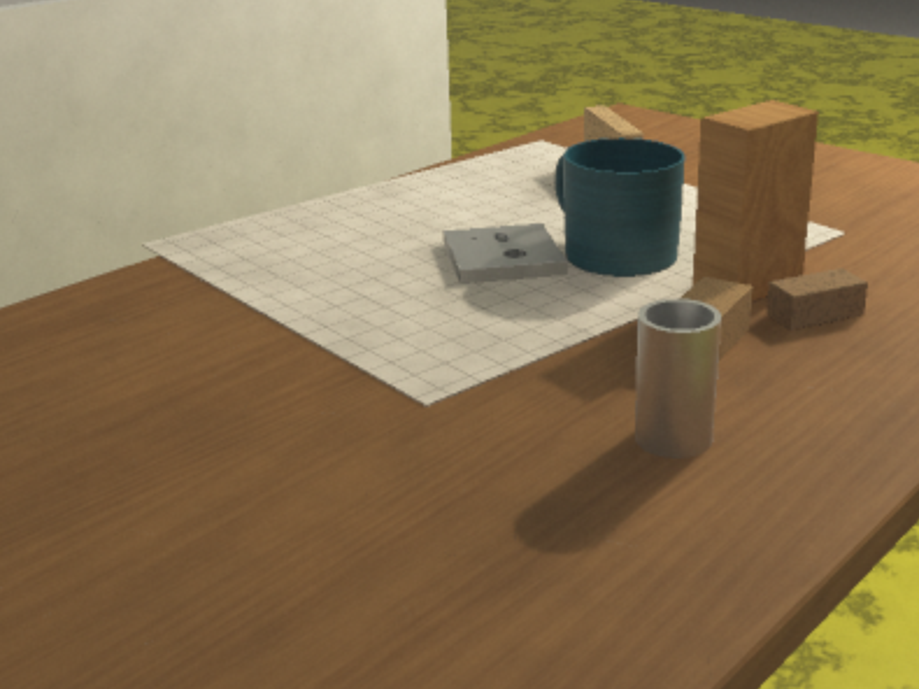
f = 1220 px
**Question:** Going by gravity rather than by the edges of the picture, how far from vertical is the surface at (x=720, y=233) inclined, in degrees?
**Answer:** 0 deg

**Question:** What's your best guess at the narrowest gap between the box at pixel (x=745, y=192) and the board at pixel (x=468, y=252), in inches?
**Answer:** 3.9 in

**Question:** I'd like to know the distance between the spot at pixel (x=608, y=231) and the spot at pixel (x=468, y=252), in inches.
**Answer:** 4.5 in

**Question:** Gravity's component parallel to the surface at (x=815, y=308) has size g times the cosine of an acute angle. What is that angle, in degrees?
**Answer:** 0 deg

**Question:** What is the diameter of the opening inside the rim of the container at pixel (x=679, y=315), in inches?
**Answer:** 1.5 in

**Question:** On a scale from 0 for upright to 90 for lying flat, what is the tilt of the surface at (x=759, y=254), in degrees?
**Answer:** 0 deg

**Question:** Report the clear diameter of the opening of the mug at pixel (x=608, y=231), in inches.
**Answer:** 3.5 in

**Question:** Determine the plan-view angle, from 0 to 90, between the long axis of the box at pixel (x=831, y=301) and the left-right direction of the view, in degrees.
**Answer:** 20 deg

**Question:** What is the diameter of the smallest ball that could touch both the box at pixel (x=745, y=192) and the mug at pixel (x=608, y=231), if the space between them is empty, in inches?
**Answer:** 1.6 in

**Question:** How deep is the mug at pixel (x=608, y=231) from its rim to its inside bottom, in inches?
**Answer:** 3.1 in

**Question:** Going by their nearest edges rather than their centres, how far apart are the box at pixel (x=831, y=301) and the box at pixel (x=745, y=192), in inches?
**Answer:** 0.8 in

